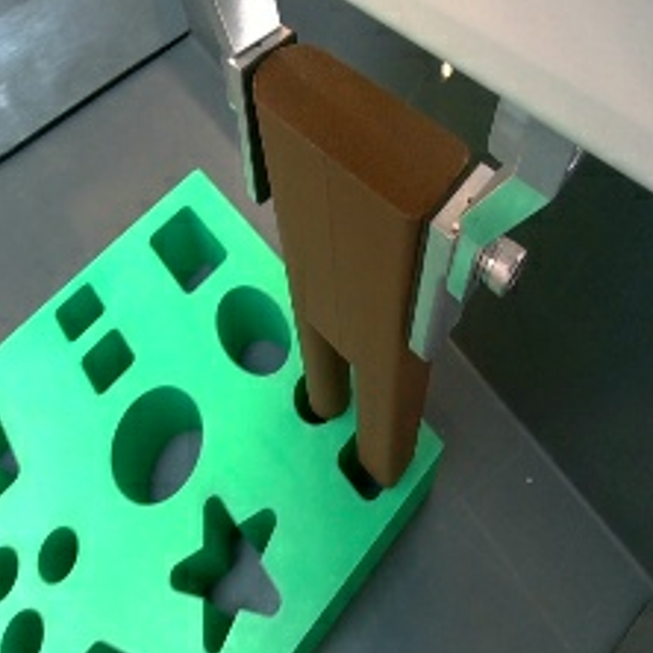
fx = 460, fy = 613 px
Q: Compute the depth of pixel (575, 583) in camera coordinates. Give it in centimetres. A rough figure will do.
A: 25
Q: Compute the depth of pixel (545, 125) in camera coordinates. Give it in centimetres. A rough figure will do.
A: 7
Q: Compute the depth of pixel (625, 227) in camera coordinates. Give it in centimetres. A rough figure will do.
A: 19
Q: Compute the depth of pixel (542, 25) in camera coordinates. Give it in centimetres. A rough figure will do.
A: 7
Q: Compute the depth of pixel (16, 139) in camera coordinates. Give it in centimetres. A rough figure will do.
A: 44
